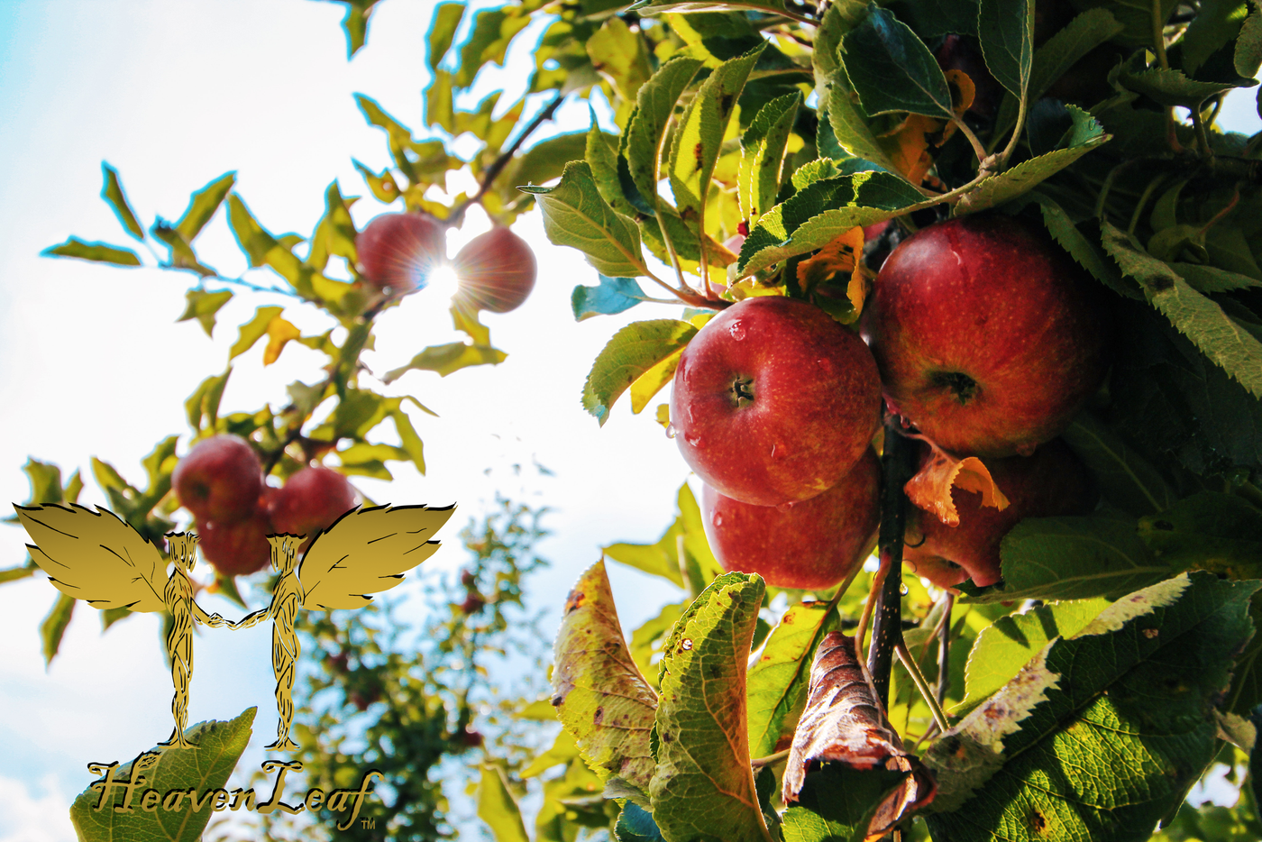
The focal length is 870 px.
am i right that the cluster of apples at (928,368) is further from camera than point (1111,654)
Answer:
Yes
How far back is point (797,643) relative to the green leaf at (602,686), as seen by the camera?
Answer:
5.8 cm
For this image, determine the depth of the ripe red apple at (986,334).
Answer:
26.2 cm
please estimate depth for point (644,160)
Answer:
29.9 cm
